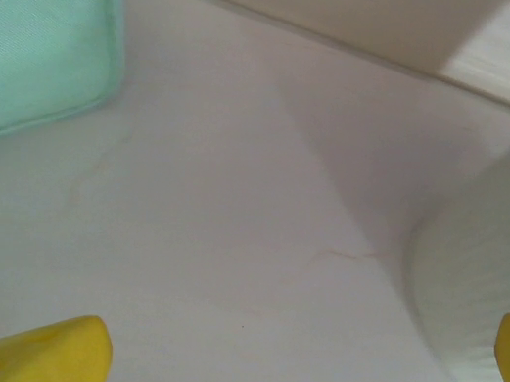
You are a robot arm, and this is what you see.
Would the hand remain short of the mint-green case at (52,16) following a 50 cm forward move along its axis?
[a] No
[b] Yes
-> a
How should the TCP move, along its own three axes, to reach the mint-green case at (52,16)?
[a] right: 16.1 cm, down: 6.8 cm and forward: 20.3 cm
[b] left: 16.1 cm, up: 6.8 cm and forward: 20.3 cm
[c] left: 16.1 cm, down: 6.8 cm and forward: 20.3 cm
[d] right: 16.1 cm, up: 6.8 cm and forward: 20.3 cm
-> b
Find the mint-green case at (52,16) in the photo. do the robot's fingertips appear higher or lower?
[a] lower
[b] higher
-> a
